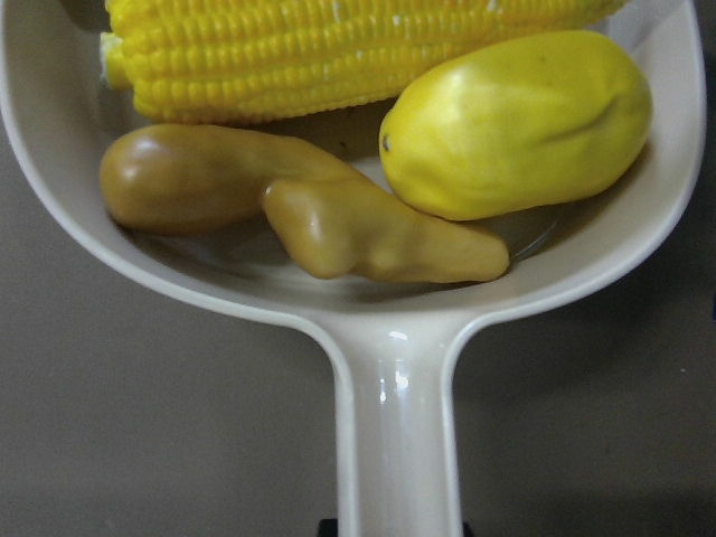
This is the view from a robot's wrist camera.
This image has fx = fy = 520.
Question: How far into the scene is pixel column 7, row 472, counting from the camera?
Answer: Approximately 0.199 m.

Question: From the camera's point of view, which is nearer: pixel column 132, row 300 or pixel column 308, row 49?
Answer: Pixel column 308, row 49.

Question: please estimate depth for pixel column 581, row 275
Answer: Approximately 0.172 m.

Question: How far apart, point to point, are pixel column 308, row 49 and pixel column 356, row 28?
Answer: Approximately 0.017 m.

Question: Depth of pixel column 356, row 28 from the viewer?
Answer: Approximately 0.169 m.

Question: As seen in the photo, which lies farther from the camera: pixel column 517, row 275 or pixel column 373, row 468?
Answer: Pixel column 517, row 275.

